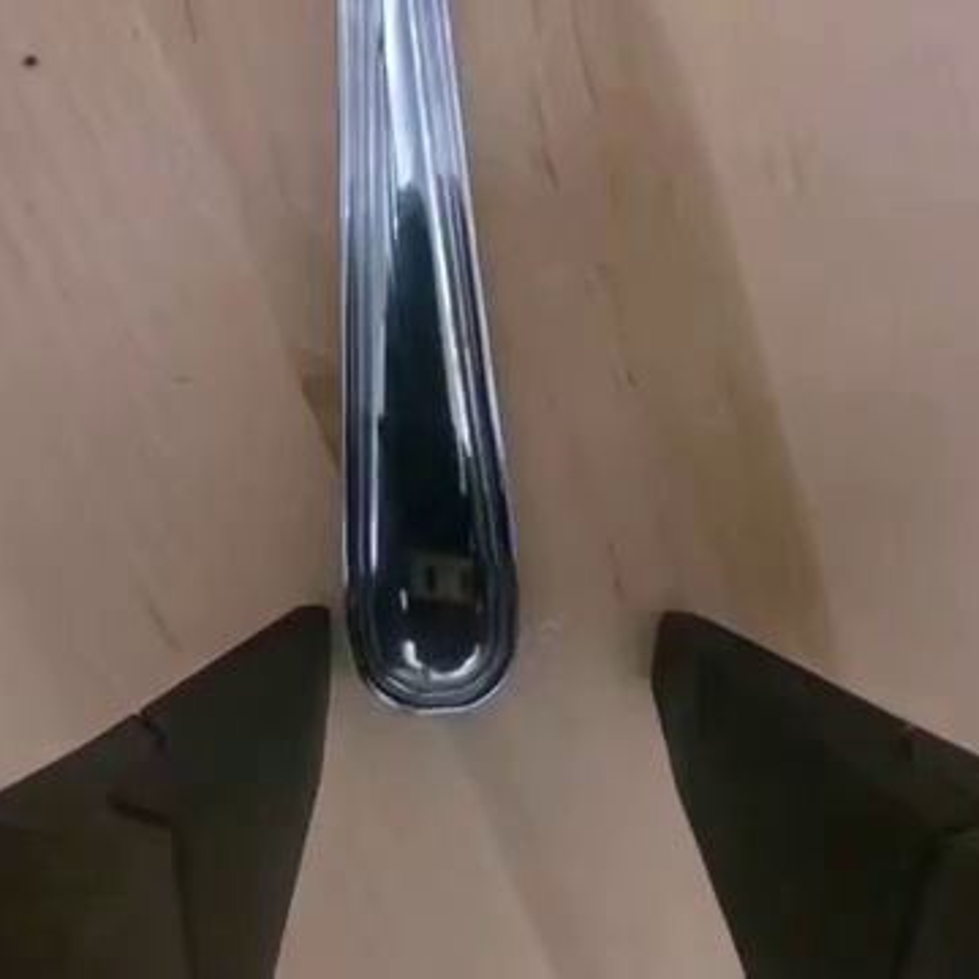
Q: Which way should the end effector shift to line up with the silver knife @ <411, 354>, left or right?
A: left
